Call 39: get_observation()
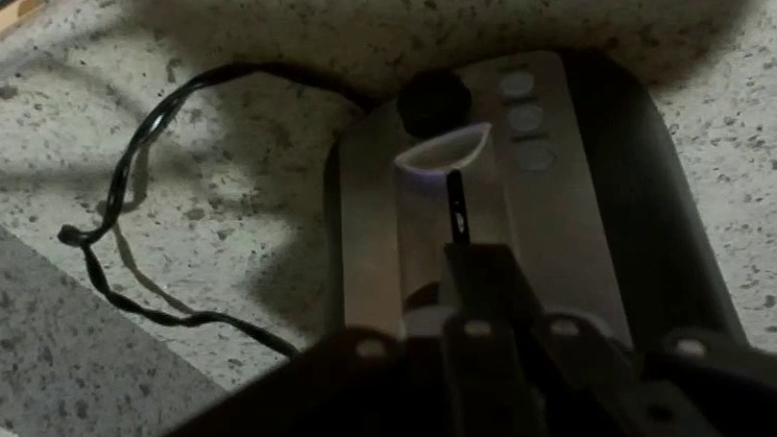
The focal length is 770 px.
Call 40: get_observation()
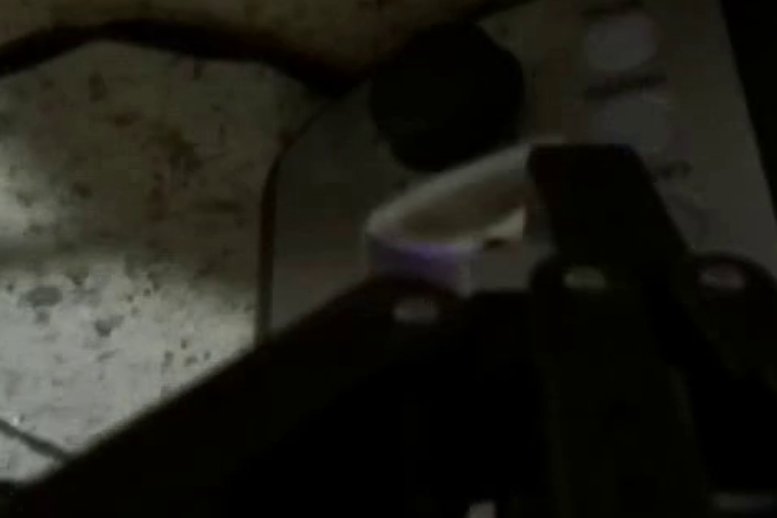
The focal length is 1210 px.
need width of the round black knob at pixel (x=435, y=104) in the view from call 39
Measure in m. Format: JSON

{"value_m": 0.029}

